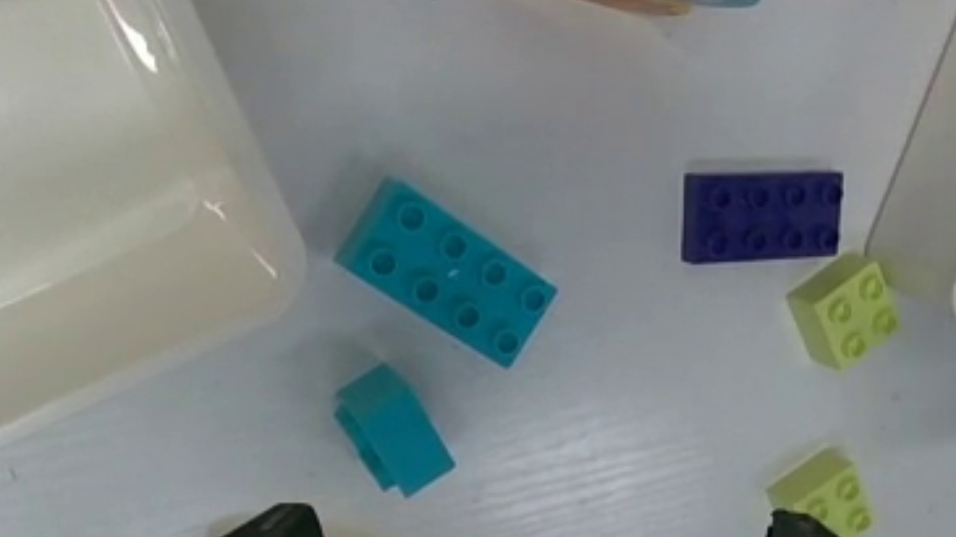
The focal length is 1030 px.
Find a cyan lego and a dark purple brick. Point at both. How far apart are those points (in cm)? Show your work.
Cyan lego: at (404, 250), depth ≈ 31.3 cm
Dark purple brick: at (742, 218), depth ≈ 37.0 cm
Difference in the image plane ≈ 11.4 cm
Depth difference = 37.0 − 31.3 = 5.7 cm
Straight-line distance = √(difference in the image plane² + depth difference²) = √(11.4² + 5.7²) = 12.7 cm
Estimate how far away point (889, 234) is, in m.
0.394
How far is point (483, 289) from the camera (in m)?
0.326
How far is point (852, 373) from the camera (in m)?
0.422
